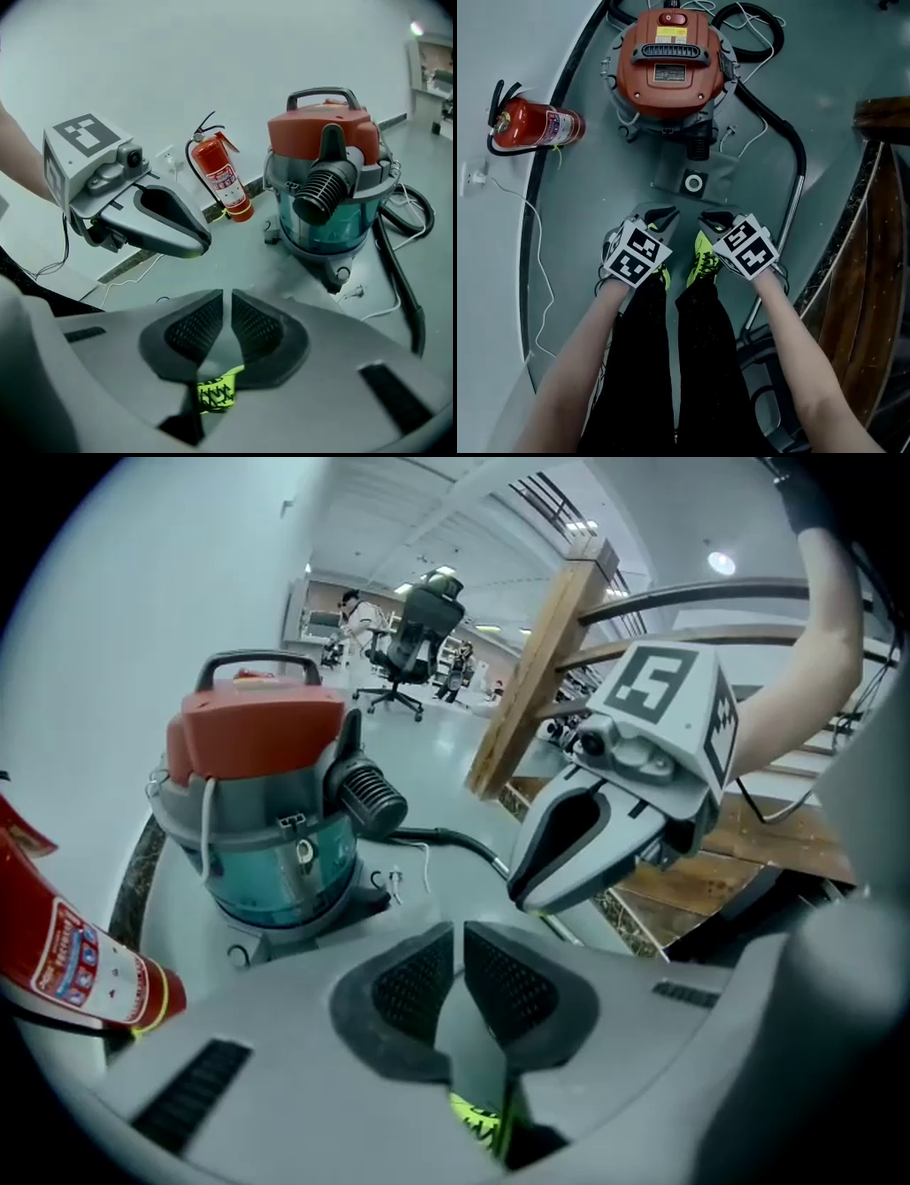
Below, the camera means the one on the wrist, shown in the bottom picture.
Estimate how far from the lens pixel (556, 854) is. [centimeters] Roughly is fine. About 16 centimeters from the camera.
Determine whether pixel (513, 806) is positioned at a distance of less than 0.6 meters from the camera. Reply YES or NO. NO
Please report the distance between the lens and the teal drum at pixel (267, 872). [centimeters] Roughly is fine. Roughly 20 centimeters.
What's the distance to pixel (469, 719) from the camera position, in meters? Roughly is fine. It's roughly 2.59 meters from the lens.
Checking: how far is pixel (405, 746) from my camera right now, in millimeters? Around 1249 millimeters.
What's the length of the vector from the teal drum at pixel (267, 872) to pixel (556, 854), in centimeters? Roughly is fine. I get 31 centimeters.
